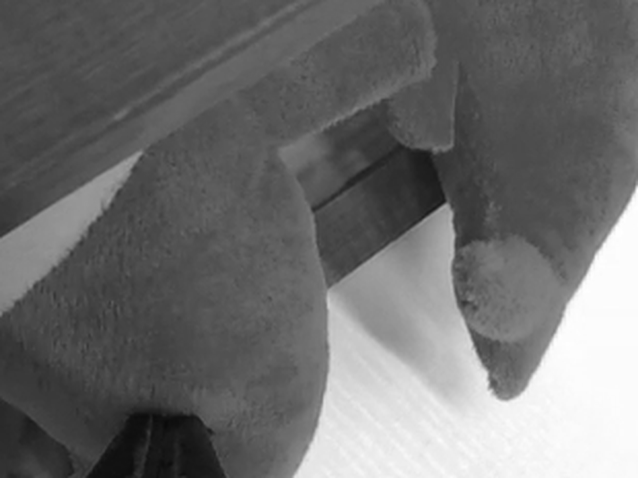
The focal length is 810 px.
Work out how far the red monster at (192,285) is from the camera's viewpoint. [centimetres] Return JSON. {"answer_cm": 12.6}
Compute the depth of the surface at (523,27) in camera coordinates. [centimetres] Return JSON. {"answer_cm": 18.4}
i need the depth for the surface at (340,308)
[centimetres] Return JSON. {"answer_cm": 24.0}
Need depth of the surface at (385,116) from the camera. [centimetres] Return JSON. {"answer_cm": 17.4}
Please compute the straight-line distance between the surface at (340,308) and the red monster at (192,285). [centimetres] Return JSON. {"answer_cm": 11.8}
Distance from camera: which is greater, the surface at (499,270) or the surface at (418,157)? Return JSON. {"answer": "surface at (418,157)"}
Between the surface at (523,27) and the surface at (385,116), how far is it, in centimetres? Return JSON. {"answer_cm": 3.6}
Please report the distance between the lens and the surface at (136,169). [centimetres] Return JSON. {"answer_cm": 12.0}
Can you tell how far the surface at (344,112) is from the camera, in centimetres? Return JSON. {"answer_cm": 13.6}
